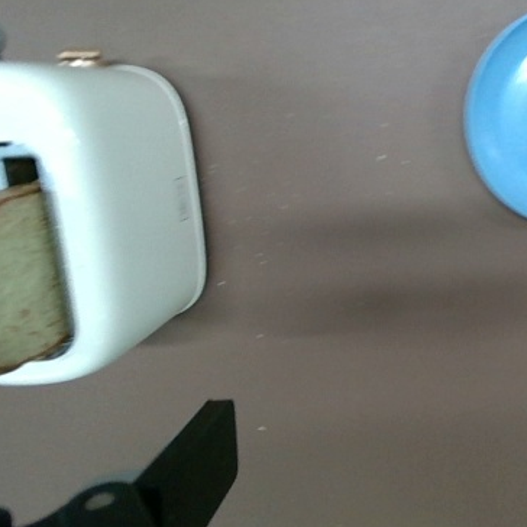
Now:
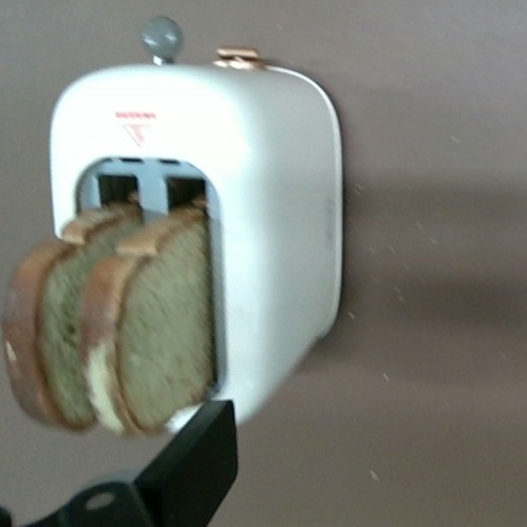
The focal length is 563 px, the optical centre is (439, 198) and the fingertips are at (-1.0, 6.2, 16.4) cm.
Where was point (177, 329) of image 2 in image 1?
[20, 286]
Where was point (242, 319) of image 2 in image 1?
[88, 280]
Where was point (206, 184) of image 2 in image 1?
[36, 162]
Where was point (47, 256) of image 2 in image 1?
out of view
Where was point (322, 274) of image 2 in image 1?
[177, 243]
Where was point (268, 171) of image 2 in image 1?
[100, 153]
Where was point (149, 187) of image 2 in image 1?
out of view
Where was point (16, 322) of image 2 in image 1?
out of view
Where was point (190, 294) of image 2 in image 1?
[31, 256]
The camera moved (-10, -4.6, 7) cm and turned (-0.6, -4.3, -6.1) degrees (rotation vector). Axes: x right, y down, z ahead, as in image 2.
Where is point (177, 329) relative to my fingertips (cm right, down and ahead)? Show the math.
In image 1: (20, 286)
Lens distortion: small
Without the rotation = (20, 286) rotated by (0.6, 4.3, 6.1) degrees = (77, 235)
Shift in x = 77 - 177 = -100 px
Pixels from centre = 77 - 439 = -362 px
Depth = (focal length · move right - pixels from centre · move ahead) / shift = (563 · (-10) - (-362) · 7) / (-100) = (-5630 - (-2534)) / (-100) = -3096 / (-100) = 31.0 cm
Right of the camera = (x - centre x) · depth / focal length = (177 - 439) · 31.0 / 563 = -14.4 cm
Down from the camera = (y - centre y) · depth / focal length = (329 - 198) · 31.0 / 563 = 7.2 cm
From the fingertips = (right, down, depth) - fingertips = (-14.4, 7.2, 31.0) - (-1.0, 6.2, 16.4) = (-13.4, 1.0, 14.6) cm
Is that point where the fingertips would close? no
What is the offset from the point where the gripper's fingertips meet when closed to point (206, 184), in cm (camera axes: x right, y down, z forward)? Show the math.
In image 1: (36, 162)
Lens distortion: small
Without the rotation = (36, 162) rotated by (0.6, 4.3, 6.1) degrees = (102, 120)
Shift in x = 102 - 206 = -104 px
Pixels from centre = 102 - 439 = -337 px
Depth = (focal length · move right - pixels from centre · move ahead) / shift = (563 · (-10) - (-337) · 7) / (-104) = (-5630 - (-2359)) / (-104) = -3271 / (-104) = 31.5 cm
Right of the camera = (x - centre x) · depth / focal length = (206 - 439) · 31.5 / 563 = -13.0 cm
Down from the camera = (y - centre y) · depth / focal length = (184 - 198) · 31.5 / 563 = -0.8 cm
From the fingertips = (right, down, depth) - fingertips = (-13.0, -0.8, 31.5) - (-1.0, 6.2, 16.4) = (-12.0, -7.0, 15.1) cm
Is that point where the fingertips would close? no
